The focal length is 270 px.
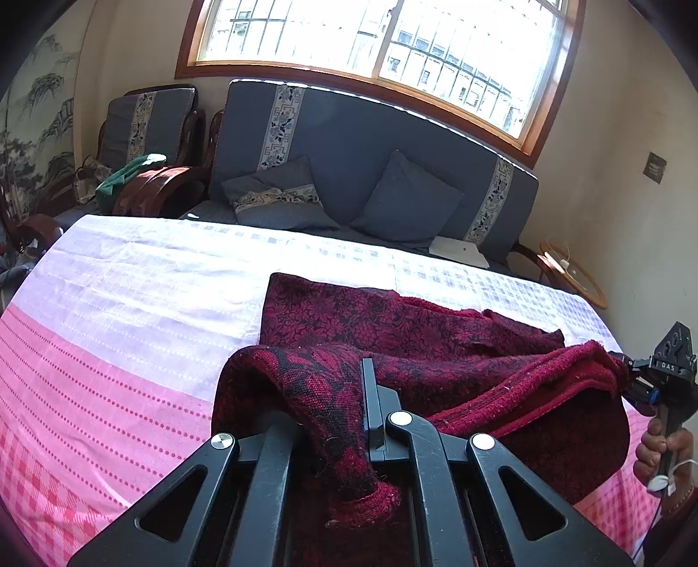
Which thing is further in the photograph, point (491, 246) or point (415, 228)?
point (491, 246)

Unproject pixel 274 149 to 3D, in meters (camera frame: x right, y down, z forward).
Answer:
(-0.316, -0.610, 0.974)

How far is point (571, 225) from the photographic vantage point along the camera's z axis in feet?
4.454

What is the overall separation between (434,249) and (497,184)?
480 millimetres

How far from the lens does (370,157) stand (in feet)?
3.305

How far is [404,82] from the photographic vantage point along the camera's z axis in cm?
109.5

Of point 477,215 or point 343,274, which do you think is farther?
point 477,215

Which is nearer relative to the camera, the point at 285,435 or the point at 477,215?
the point at 285,435

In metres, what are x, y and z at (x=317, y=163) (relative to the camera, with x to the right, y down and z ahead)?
(-0.136, -0.549, 1.021)

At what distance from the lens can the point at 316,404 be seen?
0.077 meters

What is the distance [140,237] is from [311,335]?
306mm

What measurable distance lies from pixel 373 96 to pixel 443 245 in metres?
0.778

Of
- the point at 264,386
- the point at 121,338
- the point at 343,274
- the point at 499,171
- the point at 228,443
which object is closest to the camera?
the point at 228,443

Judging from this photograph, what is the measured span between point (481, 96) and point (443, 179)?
30.02 inches

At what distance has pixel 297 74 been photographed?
0.896 metres

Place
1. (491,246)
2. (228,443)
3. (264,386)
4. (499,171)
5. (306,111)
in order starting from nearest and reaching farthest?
(228,443) < (264,386) < (306,111) < (499,171) < (491,246)

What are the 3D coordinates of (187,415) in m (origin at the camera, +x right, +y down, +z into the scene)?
(-0.131, 0.096, 0.172)

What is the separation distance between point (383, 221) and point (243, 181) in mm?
603

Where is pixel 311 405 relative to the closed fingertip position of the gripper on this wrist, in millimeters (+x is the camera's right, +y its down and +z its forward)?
(-11, -2, -54)

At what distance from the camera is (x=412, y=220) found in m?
1.064

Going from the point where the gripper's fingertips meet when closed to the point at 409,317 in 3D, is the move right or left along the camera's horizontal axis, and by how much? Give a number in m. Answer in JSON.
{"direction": "right", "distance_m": 0.060}

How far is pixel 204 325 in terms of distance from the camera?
24.0 cm

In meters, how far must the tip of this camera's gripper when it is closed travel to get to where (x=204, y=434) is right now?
0.139

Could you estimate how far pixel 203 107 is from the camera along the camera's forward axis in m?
0.910

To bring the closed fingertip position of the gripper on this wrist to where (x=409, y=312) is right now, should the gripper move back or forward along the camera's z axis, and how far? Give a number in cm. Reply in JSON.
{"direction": "forward", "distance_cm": 14.1}

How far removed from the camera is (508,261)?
52.95 inches

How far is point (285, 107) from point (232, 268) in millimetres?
940
